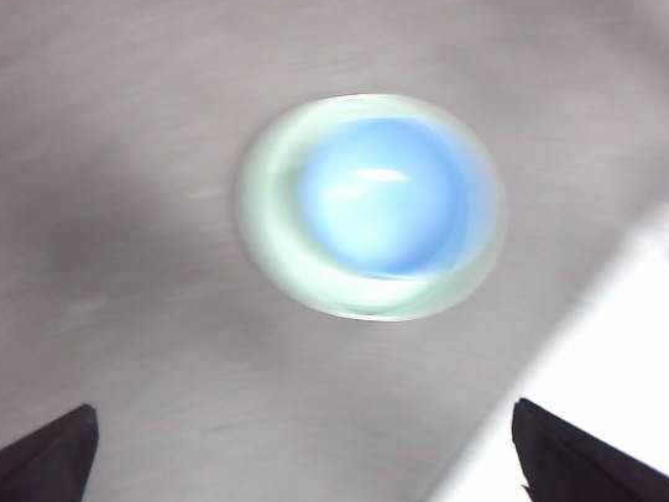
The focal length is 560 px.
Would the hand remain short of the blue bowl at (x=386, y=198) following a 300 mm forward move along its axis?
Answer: Yes.
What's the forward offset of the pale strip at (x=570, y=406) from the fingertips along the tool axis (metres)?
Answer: Approx. 0.294 m.
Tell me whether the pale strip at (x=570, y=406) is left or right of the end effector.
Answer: Right.
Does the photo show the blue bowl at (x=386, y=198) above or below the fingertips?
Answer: Above.
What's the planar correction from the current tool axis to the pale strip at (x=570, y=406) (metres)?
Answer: Right: 0.215 m; down: 0.187 m.
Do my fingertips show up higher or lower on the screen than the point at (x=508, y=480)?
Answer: Higher.
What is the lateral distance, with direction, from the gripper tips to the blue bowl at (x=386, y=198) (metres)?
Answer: Right: 0.067 m.
